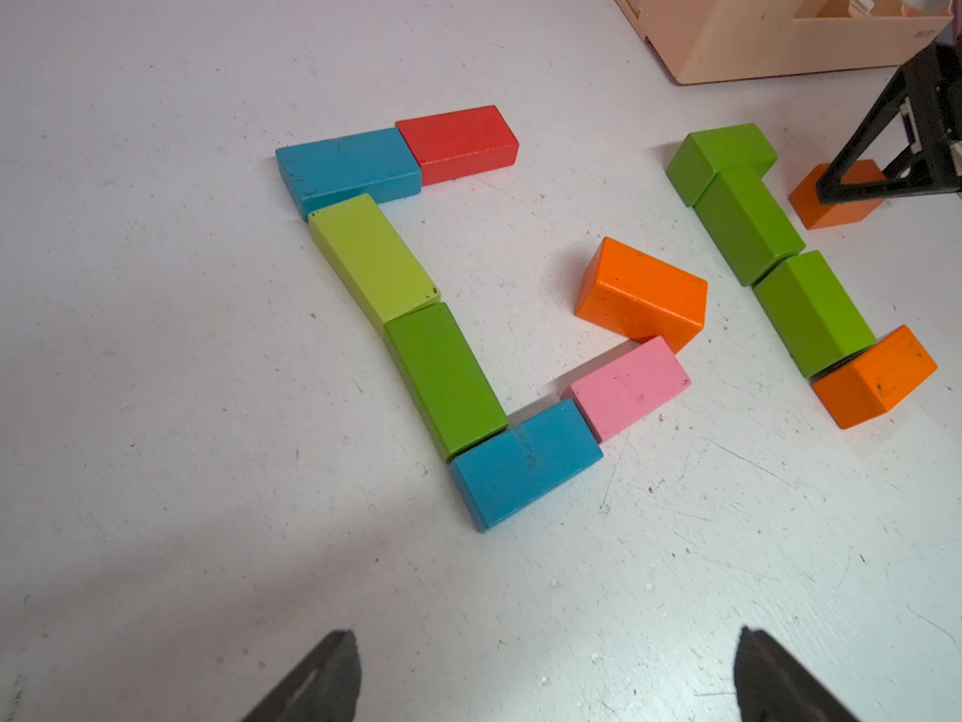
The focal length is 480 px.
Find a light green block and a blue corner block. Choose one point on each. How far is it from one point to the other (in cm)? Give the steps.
Light green block: at (382, 274), depth ≈ 21.0 cm
Blue corner block: at (529, 459), depth ≈ 19.6 cm
Difference across the image ≈ 9.9 cm
Depth difference = 21.0 − 19.6 = 1.4 cm
Distance = √(difference across the image² + depth difference²) = √(9.9² + 1.4²) = 10.0 cm
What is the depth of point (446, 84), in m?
0.289
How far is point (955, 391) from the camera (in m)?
0.316
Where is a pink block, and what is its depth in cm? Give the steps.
Location: (642, 380)
Opposite edges: (610, 363), (644, 416)
Apparent span = √((644 − 610)² + (416 − 363)²) = 63 px
Physical span ≈ 2.8 cm
Depth = focal length × physical span / apparent span = 480 × 2.8 / 63 = 21.3 cm
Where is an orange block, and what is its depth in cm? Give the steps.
Location: (637, 297)
Opposite edges: (586, 274), (703, 324)
Apparent span = √((703 − 586)² + (324 − 274)²) = 127 px
Physical span ≈ 6.3 cm
Depth = focal length × physical span / apparent span = 480 × 6.3 / 127 = 23.8 cm
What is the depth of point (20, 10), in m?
0.225
